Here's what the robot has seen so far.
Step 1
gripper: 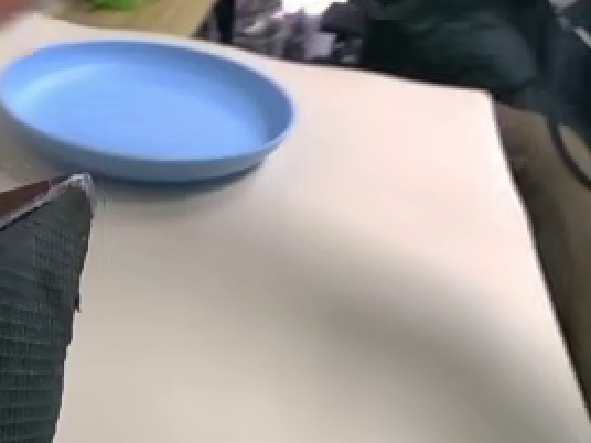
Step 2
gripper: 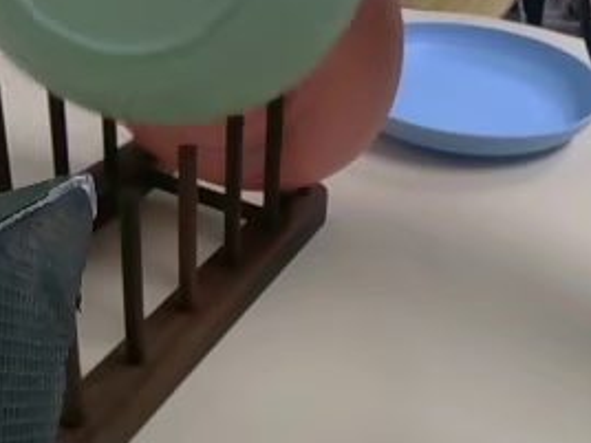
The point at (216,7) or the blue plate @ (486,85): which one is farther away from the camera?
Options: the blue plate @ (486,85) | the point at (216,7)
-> the blue plate @ (486,85)
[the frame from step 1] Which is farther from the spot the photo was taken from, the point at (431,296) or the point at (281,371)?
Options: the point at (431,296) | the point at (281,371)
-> the point at (431,296)
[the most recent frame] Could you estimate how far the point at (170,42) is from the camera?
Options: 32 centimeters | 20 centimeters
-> 32 centimeters
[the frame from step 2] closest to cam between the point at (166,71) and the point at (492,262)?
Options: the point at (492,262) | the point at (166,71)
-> the point at (166,71)
